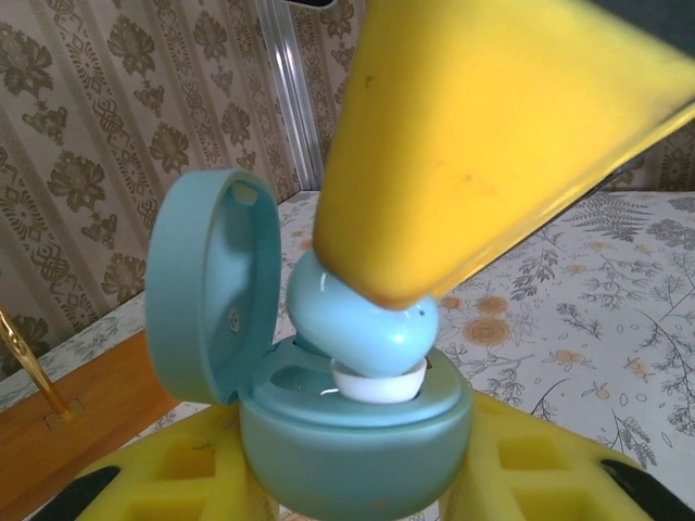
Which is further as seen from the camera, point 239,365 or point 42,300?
point 42,300

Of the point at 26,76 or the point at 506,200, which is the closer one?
the point at 506,200

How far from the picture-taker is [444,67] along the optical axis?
0.130 feet

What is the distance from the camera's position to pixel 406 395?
61mm

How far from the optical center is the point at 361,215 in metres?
0.048

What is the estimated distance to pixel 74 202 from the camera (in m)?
0.505

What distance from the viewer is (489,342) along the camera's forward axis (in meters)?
0.357

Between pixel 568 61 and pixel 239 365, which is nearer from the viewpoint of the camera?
pixel 568 61

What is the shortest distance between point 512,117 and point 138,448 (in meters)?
0.069

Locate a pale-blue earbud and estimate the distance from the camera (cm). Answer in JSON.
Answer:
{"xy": [364, 320], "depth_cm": 5.4}

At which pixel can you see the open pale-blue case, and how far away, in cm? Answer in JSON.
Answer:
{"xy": [358, 440], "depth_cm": 5.5}

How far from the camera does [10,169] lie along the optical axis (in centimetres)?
44.8

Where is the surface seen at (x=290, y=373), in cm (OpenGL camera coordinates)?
(-1.0, -1.9, -7.2)

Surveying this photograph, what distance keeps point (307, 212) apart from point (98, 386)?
43.7 cm

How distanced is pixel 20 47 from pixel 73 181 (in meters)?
0.145

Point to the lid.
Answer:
(206, 288)

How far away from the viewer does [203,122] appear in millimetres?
657

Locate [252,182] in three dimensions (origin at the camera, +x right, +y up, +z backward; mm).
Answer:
(-19, 15, -81)

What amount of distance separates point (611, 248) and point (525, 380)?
229 millimetres

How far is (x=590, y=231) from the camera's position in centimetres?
49.2
